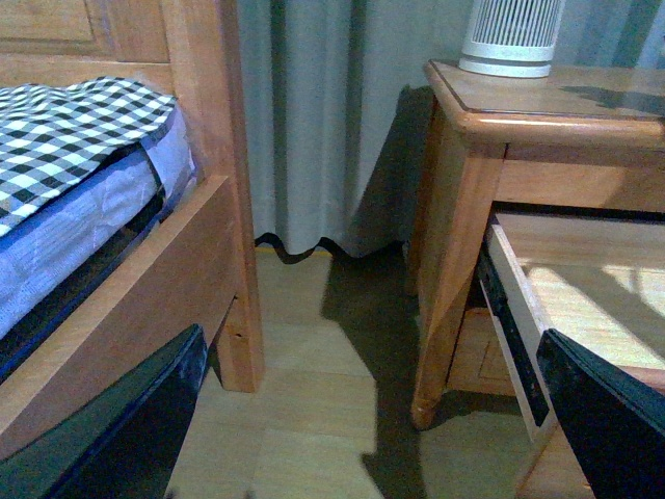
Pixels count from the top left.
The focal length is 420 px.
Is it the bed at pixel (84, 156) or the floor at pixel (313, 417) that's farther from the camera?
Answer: The floor.
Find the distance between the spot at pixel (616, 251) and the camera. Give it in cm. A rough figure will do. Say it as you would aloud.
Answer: Forty-six centimetres.
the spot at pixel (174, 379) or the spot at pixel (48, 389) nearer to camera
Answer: The spot at pixel (174, 379).
